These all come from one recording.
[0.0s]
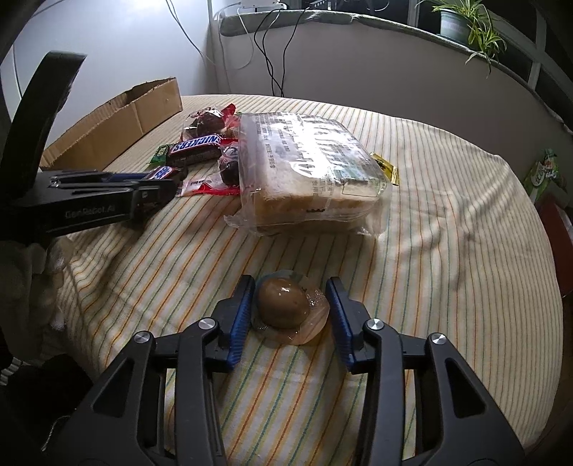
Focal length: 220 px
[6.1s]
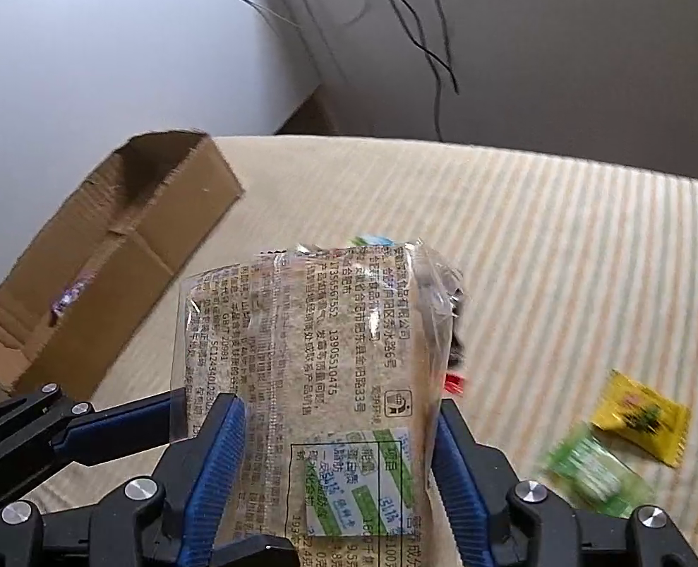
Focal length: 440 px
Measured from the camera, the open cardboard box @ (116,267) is 27.2 cm away.
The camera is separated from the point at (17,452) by 10.4 cm.
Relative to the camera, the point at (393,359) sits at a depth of 10.9 cm.
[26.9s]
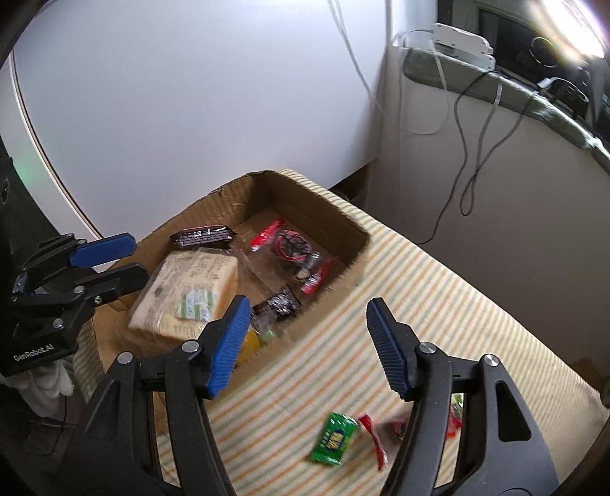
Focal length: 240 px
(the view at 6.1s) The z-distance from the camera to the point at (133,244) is 28.1 cm.
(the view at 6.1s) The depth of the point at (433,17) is 51.6 cm.
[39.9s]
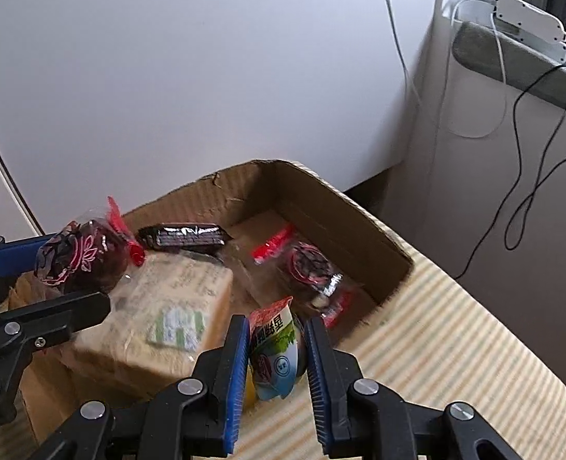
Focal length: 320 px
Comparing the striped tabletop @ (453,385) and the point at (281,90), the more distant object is the point at (281,90).
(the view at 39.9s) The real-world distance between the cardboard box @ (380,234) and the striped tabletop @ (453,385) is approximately 12.6 cm.
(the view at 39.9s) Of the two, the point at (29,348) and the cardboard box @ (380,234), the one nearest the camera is the point at (29,348).
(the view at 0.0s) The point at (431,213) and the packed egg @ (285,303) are 14.6 cm apart.
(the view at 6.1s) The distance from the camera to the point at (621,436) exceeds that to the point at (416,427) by 5.4 cm.
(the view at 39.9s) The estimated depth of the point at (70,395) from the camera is 17.0 cm.
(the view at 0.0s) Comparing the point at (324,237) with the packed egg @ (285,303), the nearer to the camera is the packed egg @ (285,303).
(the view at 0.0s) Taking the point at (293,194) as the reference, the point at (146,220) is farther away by 5.0 cm.
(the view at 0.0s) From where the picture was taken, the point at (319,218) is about 12.0 cm away.
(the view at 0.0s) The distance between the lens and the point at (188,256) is 13.9 cm.
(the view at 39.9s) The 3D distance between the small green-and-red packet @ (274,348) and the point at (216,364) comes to 1.9 cm.
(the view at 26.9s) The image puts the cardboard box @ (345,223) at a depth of 20.8 cm.
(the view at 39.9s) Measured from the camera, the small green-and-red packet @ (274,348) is 9.6 cm away.
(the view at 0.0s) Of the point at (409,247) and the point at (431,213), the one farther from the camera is the point at (431,213).
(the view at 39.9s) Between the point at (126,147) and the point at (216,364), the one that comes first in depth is the point at (216,364).
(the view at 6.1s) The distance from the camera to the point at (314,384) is 11.3 cm.
